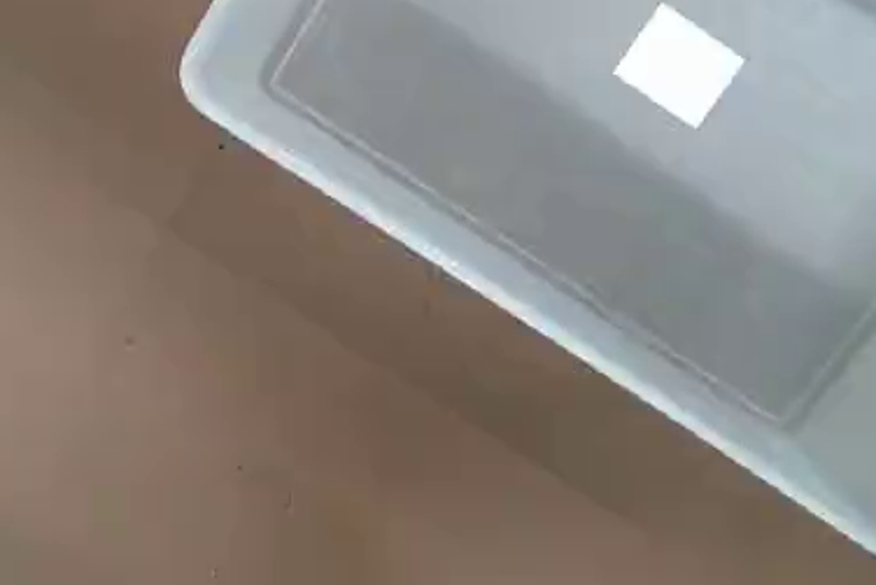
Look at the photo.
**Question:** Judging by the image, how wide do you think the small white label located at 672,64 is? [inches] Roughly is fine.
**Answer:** It measures about 2 in.

